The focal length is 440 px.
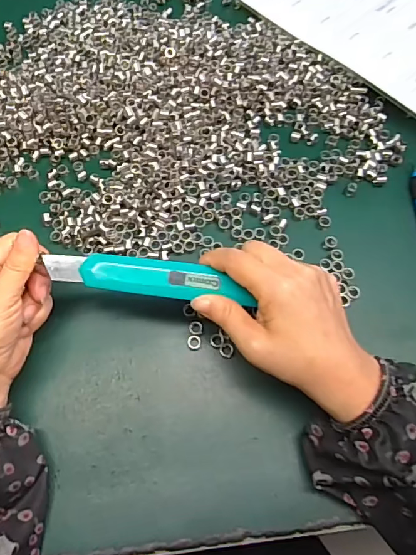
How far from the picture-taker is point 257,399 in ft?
1.16

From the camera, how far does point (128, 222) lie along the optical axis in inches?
15.26

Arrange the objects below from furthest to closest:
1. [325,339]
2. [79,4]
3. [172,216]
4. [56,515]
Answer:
[79,4] > [172,216] > [56,515] > [325,339]

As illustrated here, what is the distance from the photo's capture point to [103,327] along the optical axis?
369mm

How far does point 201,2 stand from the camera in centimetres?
49.7

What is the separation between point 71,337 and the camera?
0.36 m

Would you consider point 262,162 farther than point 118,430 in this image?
Yes

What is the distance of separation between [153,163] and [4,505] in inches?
11.25

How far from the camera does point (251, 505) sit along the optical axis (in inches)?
12.97

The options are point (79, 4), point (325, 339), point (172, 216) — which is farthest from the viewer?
point (79, 4)

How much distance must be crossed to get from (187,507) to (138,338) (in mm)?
123

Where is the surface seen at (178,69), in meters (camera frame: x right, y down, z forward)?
(-0.031, -0.217, 0.432)

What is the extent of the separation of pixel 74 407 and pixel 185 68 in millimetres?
338

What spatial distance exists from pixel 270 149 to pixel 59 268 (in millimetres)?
235

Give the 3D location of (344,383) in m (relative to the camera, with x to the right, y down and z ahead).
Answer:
(0.081, 0.062, 0.281)

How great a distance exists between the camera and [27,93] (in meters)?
0.42

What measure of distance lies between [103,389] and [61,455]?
0.05 m

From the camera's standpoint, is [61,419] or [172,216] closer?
[61,419]

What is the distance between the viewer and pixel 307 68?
0.45 metres

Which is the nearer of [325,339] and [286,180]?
[325,339]

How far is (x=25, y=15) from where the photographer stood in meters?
0.48

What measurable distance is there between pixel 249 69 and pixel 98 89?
6.21 inches

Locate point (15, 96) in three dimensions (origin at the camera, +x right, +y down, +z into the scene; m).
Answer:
(-0.199, -0.187, 0.419)
